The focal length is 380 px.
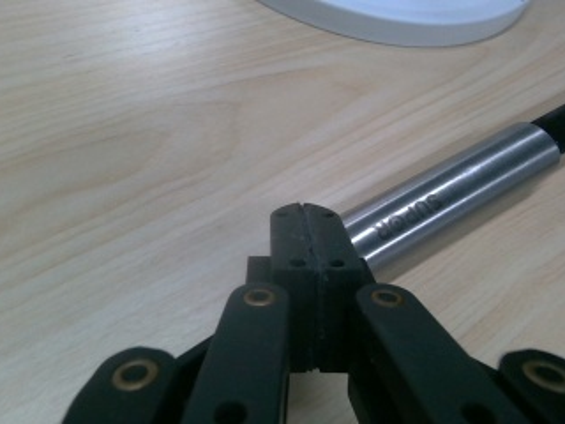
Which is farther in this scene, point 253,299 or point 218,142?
point 218,142

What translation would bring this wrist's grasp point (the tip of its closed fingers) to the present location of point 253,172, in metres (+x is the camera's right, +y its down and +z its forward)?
(-0.015, -0.020, 0.020)

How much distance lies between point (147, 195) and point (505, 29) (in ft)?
0.666

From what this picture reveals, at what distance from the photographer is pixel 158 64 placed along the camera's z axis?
0.148 m

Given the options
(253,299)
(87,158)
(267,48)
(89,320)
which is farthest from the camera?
(267,48)

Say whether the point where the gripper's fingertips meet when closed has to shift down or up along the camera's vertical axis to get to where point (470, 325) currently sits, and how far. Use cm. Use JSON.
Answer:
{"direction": "down", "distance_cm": 2.9}

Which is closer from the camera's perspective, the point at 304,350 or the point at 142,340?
the point at 304,350

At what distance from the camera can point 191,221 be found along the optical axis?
4.70 inches

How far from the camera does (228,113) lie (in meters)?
0.143

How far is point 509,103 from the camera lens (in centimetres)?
17.6

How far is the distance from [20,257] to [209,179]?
0.060m

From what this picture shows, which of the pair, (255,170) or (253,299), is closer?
(253,299)

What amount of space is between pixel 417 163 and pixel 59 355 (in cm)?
13.3

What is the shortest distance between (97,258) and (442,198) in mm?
111

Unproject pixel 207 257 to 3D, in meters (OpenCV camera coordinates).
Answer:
(-0.023, 0.014, 0.115)

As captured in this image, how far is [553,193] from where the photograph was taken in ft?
0.504

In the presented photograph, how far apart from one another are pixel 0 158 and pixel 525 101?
213mm

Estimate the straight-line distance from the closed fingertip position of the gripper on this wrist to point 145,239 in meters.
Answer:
0.046

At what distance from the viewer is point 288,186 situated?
0.435ft

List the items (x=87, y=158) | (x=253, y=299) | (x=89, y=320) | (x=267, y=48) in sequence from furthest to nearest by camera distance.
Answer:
(x=267, y=48) > (x=87, y=158) > (x=89, y=320) > (x=253, y=299)

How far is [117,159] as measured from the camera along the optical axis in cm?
12.5

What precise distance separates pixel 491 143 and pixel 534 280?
2.00 inches

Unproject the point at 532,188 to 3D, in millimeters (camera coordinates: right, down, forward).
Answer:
(97, -9, 153)

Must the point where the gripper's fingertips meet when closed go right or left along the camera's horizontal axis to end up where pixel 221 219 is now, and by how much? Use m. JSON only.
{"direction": "left", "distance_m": 0.024}

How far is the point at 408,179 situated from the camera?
141mm

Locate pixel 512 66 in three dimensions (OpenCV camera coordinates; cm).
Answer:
(11.2, -7.1, 19.0)

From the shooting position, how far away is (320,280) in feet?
0.252
